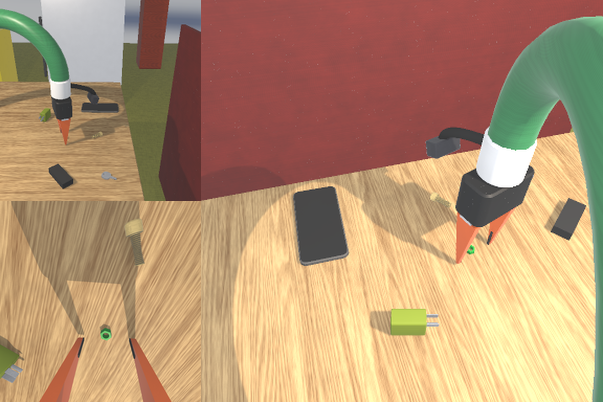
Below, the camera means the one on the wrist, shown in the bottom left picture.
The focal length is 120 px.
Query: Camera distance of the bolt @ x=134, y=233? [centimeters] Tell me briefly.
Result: The bolt @ x=134, y=233 is at a depth of 10.2 centimeters.
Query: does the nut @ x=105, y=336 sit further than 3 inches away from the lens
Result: Yep
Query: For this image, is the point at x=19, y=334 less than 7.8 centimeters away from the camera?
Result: Nope
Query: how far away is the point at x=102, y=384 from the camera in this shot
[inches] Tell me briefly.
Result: Looking through the camera, the point at x=102, y=384 is about 7.4 inches away.
